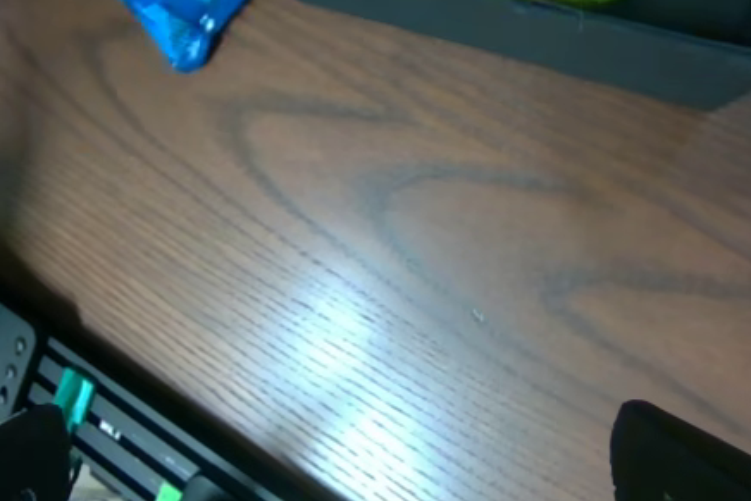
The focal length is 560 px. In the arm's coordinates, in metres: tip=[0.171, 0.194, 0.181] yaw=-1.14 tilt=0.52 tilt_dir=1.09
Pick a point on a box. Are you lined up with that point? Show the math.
Box: pixel (688, 42)
Spot straight below the gripper: (463, 306)
Error right in the image ≈ 0.076 m
Error up in the image ≈ 0.097 m
Image right, in the arm's axes = (cos(yaw), sin(yaw)) = (cos(-1.14), sin(-1.14)) = (0.418, -0.909)
Image up, in the arm's axes = (-sin(yaw), cos(yaw)) = (0.909, 0.418)
Move = error right · image right + error up · image up = 0.076 · (0.418, -0.909) + 0.097 · (0.909, 0.418) = (0.120, -0.029) m
New position = tip + move = (0.171, 0.194) + (0.120, -0.029) = (0.291, 0.165) m
Distance to move = √(0.120² + (-0.029)²) = 0.123 m
Lined up (within 0.02 m)? 0.123 ≥ 0.02, so no
